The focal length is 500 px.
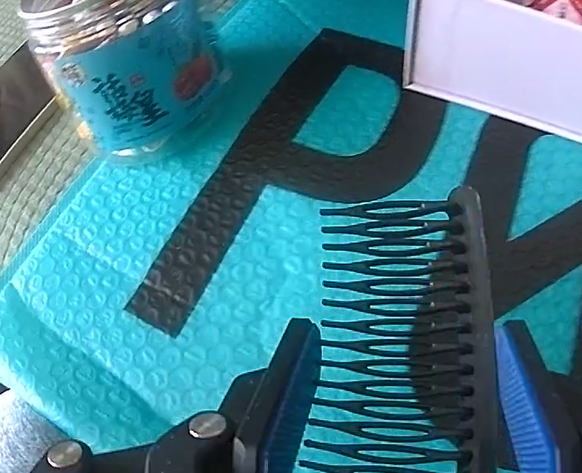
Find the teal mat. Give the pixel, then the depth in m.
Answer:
(94, 290), 0.182 m

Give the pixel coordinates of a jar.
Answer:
(127, 39)

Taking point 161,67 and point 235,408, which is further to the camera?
point 161,67

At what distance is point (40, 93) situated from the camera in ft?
0.811

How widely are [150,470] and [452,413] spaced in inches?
2.79

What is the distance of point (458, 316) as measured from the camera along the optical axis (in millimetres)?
120

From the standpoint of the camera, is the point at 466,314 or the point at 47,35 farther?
the point at 47,35

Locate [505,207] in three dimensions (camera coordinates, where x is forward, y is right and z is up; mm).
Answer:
(183, 84, 11)

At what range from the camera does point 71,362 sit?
0.536 ft

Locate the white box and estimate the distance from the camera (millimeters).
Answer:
(579, 80), 172 millimeters

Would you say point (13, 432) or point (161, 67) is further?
point (161, 67)

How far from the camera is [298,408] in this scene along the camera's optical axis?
0.099 metres

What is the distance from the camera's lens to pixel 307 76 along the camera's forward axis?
230 millimetres

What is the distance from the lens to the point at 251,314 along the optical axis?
0.172m

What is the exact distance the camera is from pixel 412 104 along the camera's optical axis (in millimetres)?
215

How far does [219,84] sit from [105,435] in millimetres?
150

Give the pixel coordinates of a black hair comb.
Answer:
(417, 354)

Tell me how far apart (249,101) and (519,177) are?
125 mm

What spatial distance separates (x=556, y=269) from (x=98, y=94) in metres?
0.186

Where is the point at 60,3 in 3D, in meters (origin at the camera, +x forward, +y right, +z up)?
(0.181, -0.105, 0.094)

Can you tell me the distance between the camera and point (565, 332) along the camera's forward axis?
0.507ft
